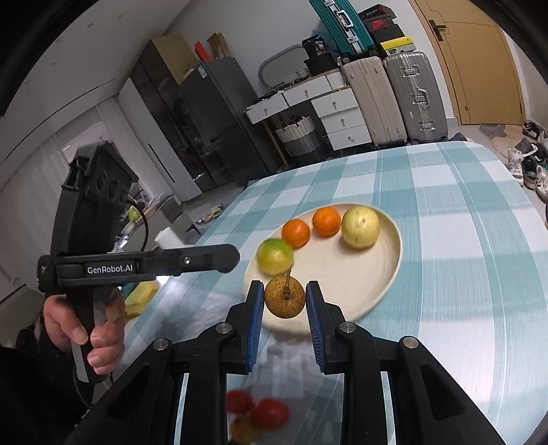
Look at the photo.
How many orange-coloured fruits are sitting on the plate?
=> There are two orange-coloured fruits on the plate.
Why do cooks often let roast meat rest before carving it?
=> Resting helps the meat hold on to its juices when it's cut.
Confirm or deny: the brown speckled fruit located at x=285, y=299 is wider than 0.06 m. Write 1 for yes and 0 for no.
=> 0
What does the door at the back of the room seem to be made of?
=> It looks like it's made of wood.
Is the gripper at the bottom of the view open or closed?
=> It's open, with a clear gap between its two fingertips.
